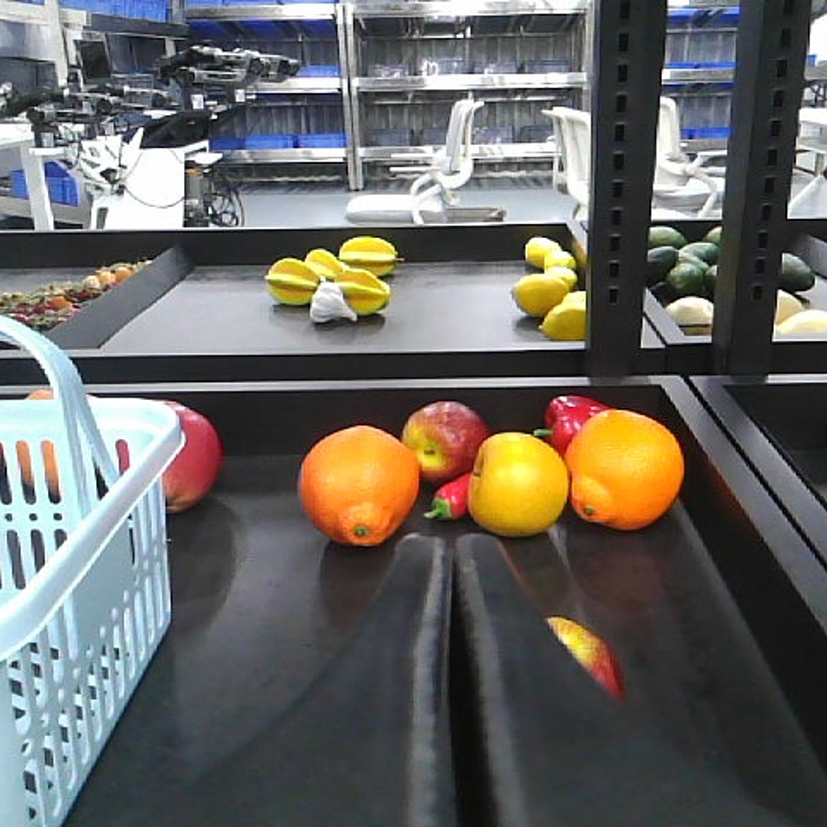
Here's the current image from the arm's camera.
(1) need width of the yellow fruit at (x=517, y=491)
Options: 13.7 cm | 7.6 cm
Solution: 7.6 cm
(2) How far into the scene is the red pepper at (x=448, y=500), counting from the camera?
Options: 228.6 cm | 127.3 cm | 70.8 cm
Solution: 70.8 cm
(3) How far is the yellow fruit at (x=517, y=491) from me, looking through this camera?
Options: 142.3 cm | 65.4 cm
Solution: 65.4 cm
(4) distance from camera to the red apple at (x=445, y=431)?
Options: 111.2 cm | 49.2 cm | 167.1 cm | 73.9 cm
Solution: 73.9 cm
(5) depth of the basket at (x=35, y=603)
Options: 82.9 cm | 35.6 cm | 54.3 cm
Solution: 35.6 cm
